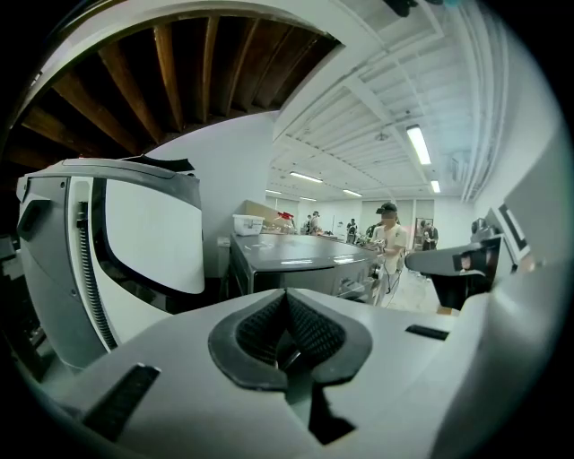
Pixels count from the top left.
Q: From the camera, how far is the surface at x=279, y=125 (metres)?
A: 1.76 m
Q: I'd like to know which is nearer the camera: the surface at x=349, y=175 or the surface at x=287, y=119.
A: the surface at x=287, y=119
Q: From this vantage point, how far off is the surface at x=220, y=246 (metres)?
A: 1.12 m
